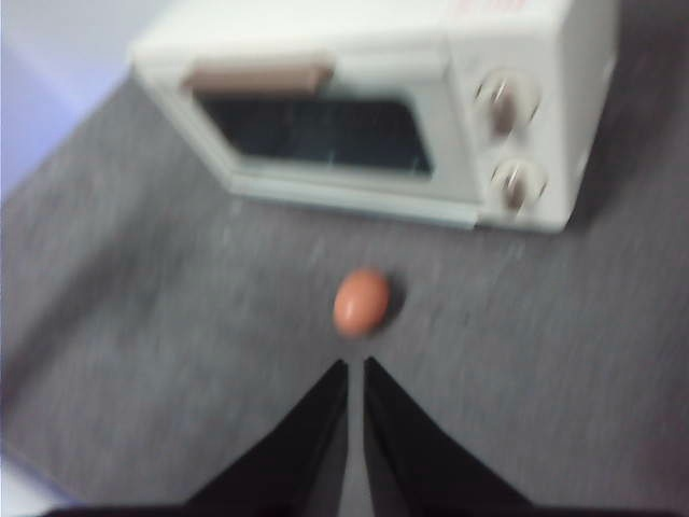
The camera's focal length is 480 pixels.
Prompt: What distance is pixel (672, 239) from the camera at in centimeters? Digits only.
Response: 36.8

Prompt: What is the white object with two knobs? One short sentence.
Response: It looks like a toaster oven, possibly a toy one.

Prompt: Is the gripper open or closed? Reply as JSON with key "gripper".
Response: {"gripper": "closed"}

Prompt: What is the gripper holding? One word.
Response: Nothing

